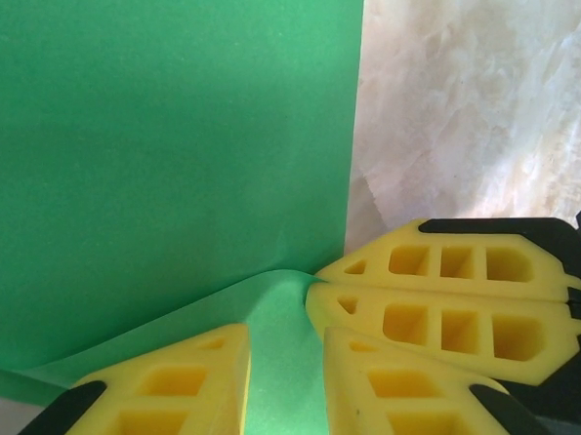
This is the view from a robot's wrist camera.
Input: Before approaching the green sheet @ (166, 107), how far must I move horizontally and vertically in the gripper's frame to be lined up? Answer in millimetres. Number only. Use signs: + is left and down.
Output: (+25, -56)
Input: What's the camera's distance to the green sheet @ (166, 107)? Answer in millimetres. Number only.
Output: 77
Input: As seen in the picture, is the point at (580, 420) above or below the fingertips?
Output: below
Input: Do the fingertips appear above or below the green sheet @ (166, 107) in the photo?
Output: below
